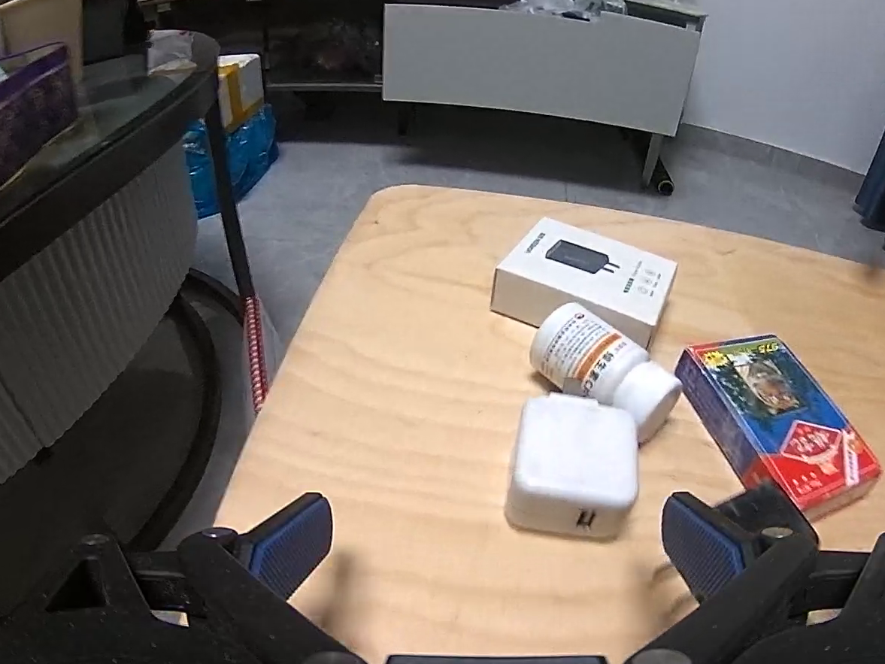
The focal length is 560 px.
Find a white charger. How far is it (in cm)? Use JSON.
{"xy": [574, 470], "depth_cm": 17.0}
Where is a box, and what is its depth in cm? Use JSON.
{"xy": [562, 263], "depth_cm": 25.2}
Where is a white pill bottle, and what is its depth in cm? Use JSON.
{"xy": [578, 351], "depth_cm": 20.9}
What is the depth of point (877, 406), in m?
0.25
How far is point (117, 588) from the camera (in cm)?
6.9
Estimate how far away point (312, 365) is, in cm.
22.6
